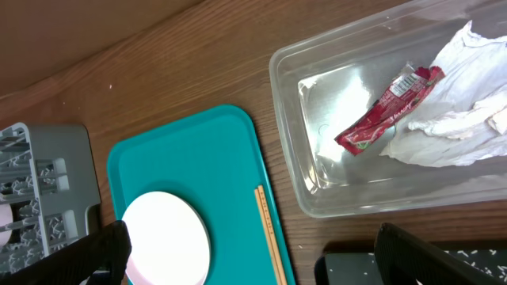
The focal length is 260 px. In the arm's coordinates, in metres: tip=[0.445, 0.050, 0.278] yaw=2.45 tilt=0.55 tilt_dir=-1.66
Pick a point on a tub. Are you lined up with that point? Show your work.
Tub: at (289, 158)
Where the gripper would land: (318, 169)
Offset right in the picture ≈ -0.022 m
Offset up in the picture ≈ 0.020 m
Picture right, in the arm's axes = (cos(yaw), sin(yaw)) = (cos(2.45), sin(2.45)) = (-0.770, 0.638)
Picture up, in the arm's axes = (-sin(yaw), cos(yaw)) = (-0.638, -0.770)
Move = offset right * picture right + offset up * picture up = -0.022 * (-0.770, 0.638) + 0.020 * (-0.638, -0.770) = (0.004, -0.029) m
Target = tip + move = (0.445, 0.050) + (0.004, -0.029) = (0.449, 0.021) m
Length of the move = sqrt(0.004^2 + (-0.029)^2) = 0.029 m
Lined up (within 0.02 m)? 0.029 >= 0.02, so no
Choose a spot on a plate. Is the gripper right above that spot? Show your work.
Plate: at (165, 237)
Where the gripper would land: (318, 169)
Offset right in the picture ≈ -0.259 m
Offset up in the picture ≈ -0.128 m
Picture right, in the arm's axes = (cos(yaw), sin(yaw)) = (cos(2.45), sin(2.45)) = (-0.770, 0.638)
Picture up, in the arm's axes = (-sin(yaw), cos(yaw)) = (-0.638, -0.770)
Move = offset right * picture right + offset up * picture up = -0.259 * (-0.770, 0.638) + (-0.128) * (-0.638, -0.770) = (0.281, -0.067) m
Target = tip + move = (0.445, 0.050) + (0.281, -0.067) = (0.726, -0.017) m
Length of the move = sqrt(0.281^2 + (-0.067)^2) = 0.289 m
Lined up (within 0.02 m)? 0.289 >= 0.02, so no
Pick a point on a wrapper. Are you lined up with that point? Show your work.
Wrapper: at (383, 111)
Where the gripper would land: (318, 169)
Offset right in the picture ≈ 0.080 m
Offset up in the picture ≈ 0.077 m
Picture right, in the arm's axes = (cos(yaw), sin(yaw)) = (cos(2.45), sin(2.45)) = (-0.770, 0.638)
Picture up, in the arm's axes = (-sin(yaw), cos(yaw)) = (-0.638, -0.770)
Move = offset right * picture right + offset up * picture up = 0.080 * (-0.770, 0.638) + 0.077 * (-0.638, -0.770) = (-0.111, -0.008) m
Target = tip + move = (0.445, 0.050) + (-0.111, -0.008) = (0.334, 0.042) m
Length of the move = sqrt((-0.111)^2 + (-0.008)^2) = 0.111 m
Lined up (within 0.02 m)? 0.111 >= 0.02, so no
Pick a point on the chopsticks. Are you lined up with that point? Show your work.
Chopsticks: at (268, 229)
Where the gripper would land: (318, 169)
Offset right in the picture ≈ -0.072 m
Offset up in the picture ≈ -0.092 m
Picture right, in the arm's axes = (cos(yaw), sin(yaw)) = (cos(2.45), sin(2.45)) = (-0.770, 0.638)
Picture up, in the arm's axes = (-sin(yaw), cos(yaw)) = (-0.638, -0.770)
Move = offset right * picture right + offset up * picture up = -0.072 * (-0.770, 0.638) + (-0.092) * (-0.638, -0.770) = (0.114, 0.025) m
Target = tip + move = (0.445, 0.050) + (0.114, 0.025) = (0.559, 0.075) m
Length of the move = sqrt(0.114^2 + 0.025^2) = 0.117 m
Lined up (within 0.02 m)? 0.117 >= 0.02, so no
